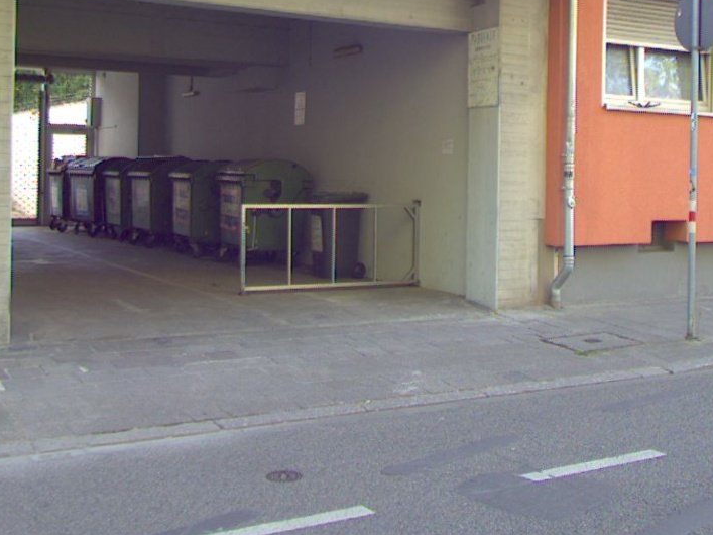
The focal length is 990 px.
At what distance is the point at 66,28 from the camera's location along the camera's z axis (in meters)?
12.9

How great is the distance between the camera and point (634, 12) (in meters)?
11.3

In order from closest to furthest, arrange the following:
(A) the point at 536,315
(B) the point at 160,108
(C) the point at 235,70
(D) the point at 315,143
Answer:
(A) the point at 536,315
(D) the point at 315,143
(C) the point at 235,70
(B) the point at 160,108

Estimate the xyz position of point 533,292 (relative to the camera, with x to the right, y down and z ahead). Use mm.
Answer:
(1885, 243, 10614)

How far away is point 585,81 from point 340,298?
137 inches

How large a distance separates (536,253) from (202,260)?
16.0ft

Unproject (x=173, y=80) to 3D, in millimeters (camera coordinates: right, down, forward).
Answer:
(-3462, -3413, 18577)

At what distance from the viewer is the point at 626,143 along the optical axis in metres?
11.0

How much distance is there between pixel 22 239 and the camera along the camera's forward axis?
1591 cm

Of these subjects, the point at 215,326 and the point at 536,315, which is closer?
the point at 215,326

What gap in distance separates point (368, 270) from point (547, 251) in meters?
2.78

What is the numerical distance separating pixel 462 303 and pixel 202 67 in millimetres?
8159

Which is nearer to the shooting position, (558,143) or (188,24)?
(558,143)

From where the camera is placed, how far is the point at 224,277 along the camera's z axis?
1168 cm

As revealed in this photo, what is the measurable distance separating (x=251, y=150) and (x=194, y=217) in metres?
1.60

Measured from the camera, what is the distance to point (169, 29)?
1364cm

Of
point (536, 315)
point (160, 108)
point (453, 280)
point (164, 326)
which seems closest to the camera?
point (164, 326)

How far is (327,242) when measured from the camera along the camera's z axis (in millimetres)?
12528

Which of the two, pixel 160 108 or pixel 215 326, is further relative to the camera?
pixel 160 108

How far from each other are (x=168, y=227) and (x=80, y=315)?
22.9 feet

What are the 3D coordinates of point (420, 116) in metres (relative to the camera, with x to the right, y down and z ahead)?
(0.75, -1.72, 11.63)

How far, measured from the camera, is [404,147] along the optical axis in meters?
11.9

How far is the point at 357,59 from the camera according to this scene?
12.8 metres
